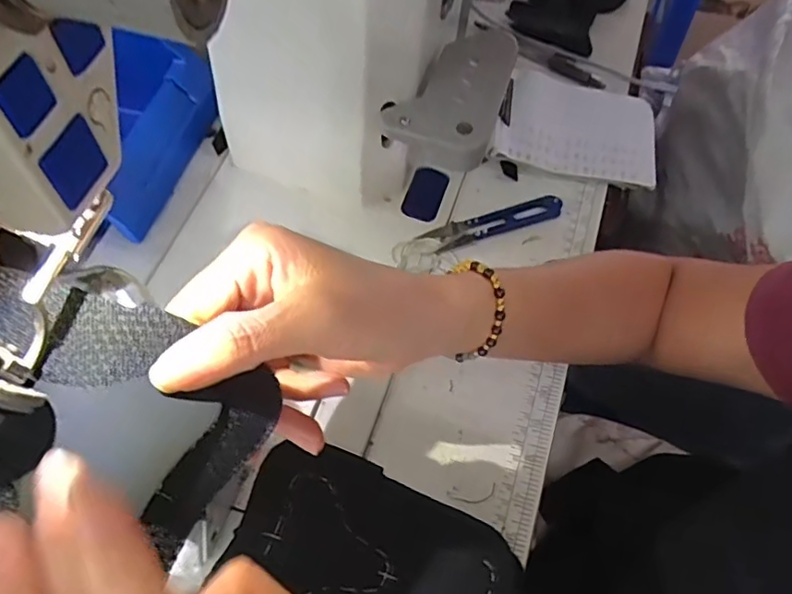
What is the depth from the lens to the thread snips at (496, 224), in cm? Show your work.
Opposite edges: (414, 243), (562, 201)
True span across the view ~ 12.2 cm
Span in pixels = sqrt((562 - 414)**2 + (243 - 201)**2) = 154 px
Focal length ~ 570 px
Distance from the camera = focal length * true span / span in pixels = 570 * 12.2 / 154 = 45.2 cm
